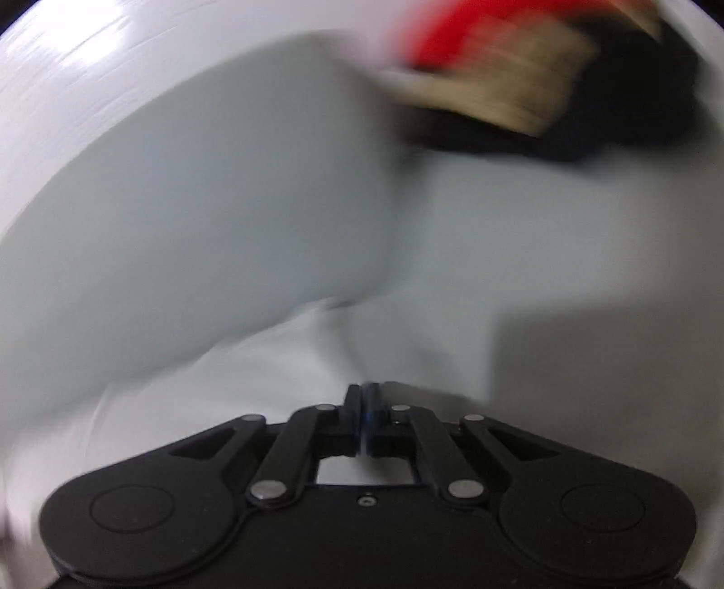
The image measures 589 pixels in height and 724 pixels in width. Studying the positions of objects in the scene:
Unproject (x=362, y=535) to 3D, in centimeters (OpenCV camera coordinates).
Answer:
(-0.1, 3.5, 4.6)

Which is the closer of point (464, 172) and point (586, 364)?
point (586, 364)

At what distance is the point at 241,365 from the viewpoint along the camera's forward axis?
23.3cm

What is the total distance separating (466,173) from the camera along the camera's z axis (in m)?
0.22

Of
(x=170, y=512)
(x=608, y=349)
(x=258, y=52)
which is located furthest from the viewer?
(x=258, y=52)

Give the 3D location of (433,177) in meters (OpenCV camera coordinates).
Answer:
(0.050, -0.110, 0.250)

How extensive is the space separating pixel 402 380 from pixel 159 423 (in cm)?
17.6

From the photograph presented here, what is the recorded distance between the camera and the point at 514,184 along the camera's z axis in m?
0.18

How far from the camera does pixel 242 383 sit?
21.6 centimetres

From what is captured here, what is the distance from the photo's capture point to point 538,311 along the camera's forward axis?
0.12m

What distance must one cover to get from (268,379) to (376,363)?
0.247 ft

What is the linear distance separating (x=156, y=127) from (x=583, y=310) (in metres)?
0.34

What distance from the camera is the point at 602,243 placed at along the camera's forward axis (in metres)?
0.12

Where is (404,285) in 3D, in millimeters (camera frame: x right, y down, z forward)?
(23, -19, 220)

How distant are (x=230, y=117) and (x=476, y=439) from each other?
11.42 inches

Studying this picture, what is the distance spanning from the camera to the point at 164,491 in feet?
0.16

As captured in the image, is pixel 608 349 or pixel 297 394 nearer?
pixel 608 349

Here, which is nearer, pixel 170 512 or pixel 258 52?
pixel 170 512

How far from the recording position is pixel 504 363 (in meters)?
0.13

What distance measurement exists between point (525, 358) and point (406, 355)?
77mm

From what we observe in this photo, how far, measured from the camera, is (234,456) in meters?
0.07

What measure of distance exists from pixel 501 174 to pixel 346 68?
183 millimetres

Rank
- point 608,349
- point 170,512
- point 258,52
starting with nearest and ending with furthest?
point 170,512 < point 608,349 < point 258,52
